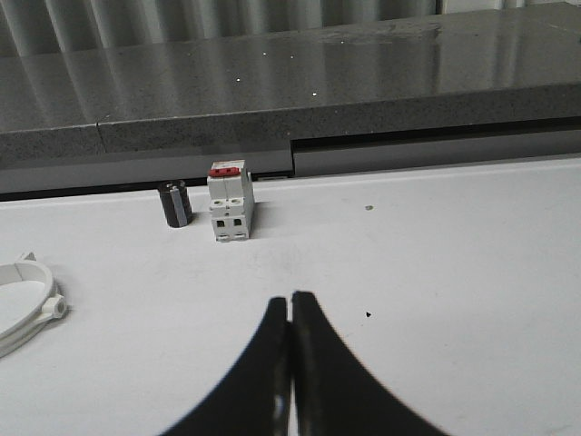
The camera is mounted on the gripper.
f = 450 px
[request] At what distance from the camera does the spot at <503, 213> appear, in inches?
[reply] 18.2in.
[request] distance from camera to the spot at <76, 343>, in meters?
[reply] 0.360m.
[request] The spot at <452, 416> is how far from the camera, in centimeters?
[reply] 27.3cm.
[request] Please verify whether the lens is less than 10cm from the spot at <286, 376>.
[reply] Yes.
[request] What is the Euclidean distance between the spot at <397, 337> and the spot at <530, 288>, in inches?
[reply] 4.8in.
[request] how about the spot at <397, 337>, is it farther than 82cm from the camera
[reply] No.
